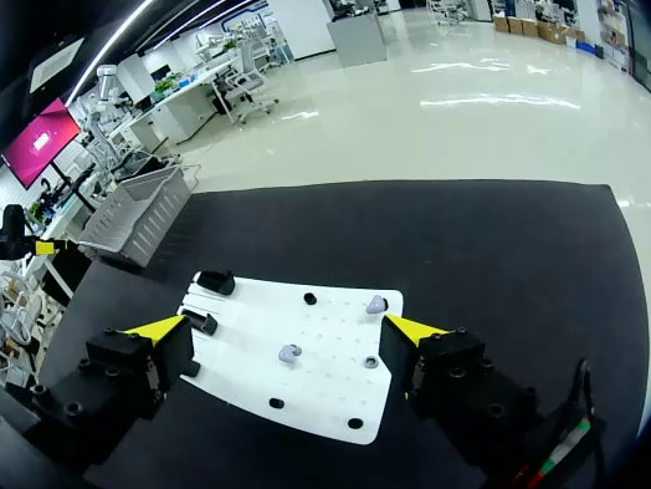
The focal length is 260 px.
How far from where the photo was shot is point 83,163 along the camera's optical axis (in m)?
2.819

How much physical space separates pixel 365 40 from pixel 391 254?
3.784 meters

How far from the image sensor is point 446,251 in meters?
0.284

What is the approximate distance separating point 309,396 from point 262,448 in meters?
0.078

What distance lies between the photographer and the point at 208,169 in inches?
95.64

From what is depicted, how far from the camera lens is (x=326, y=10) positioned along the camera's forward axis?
3452mm

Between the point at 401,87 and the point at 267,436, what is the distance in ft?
9.482

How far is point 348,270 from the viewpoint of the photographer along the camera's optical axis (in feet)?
1.017

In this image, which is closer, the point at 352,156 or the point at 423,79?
the point at 352,156

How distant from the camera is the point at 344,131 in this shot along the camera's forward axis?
6.697 feet

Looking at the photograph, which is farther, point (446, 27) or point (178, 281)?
point (446, 27)

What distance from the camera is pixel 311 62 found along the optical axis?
159.76 inches

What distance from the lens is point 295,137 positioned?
88.27 inches

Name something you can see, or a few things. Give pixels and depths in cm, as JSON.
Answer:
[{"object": "board", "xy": [322, 386], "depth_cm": 22.9}, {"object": "grey earbud", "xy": [378, 304], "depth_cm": 23.4}]

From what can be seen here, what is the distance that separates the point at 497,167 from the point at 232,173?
2091 mm

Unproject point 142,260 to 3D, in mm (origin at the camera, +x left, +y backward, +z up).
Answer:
(360, -430, -38)

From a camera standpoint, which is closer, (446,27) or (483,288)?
(483,288)

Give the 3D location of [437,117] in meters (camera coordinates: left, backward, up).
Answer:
(-0.931, -1.796, 0.987)
